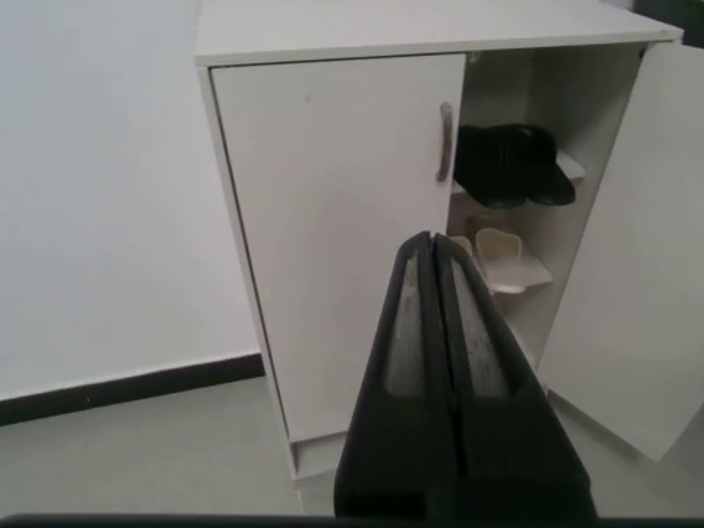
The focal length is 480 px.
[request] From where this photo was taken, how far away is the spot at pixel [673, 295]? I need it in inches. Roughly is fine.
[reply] 24 in
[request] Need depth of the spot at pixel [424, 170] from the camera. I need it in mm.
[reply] 541 mm
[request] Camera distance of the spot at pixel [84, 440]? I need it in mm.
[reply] 1005 mm
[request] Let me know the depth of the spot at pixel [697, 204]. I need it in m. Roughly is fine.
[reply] 0.55 m
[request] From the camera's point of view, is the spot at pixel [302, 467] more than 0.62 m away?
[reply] yes
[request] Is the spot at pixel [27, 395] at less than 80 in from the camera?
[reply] yes
